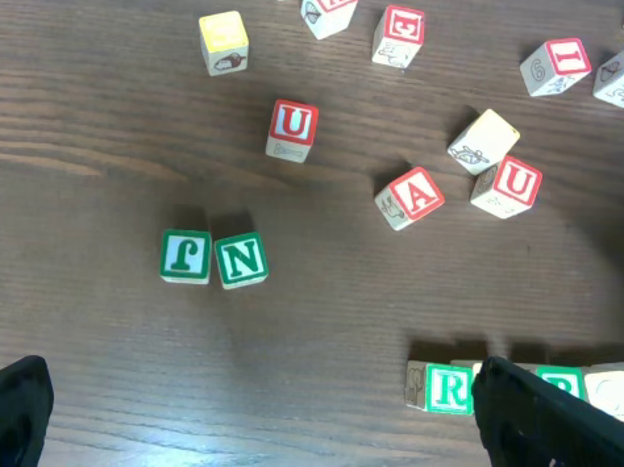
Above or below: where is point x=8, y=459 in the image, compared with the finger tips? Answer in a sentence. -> In the image, point x=8, y=459 is below the finger tips.
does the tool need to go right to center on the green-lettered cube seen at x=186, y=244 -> no
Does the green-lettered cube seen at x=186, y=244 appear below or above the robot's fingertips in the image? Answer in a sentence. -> The green-lettered cube seen at x=186, y=244 appears above the robot's fingertips in the image.
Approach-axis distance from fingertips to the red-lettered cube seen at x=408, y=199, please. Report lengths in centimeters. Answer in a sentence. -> Moving straight along its axis, the tool tip reaches the level of the red-lettered cube seen at x=408, y=199 after 19.5 centimeters.
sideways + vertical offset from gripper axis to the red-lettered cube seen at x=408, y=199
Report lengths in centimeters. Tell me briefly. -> It's 10.1 centimeters right and 3.4 centimeters down.
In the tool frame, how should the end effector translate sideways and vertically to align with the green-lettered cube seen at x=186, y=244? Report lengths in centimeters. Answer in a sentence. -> It's 4.4 centimeters left and 5.3 centimeters down in the gripper's frame.
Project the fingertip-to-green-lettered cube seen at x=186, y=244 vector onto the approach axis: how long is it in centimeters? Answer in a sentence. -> The along-axis distance from the fingertips to the green-lettered cube seen at x=186, y=244 works out to 16.6 centimeters.
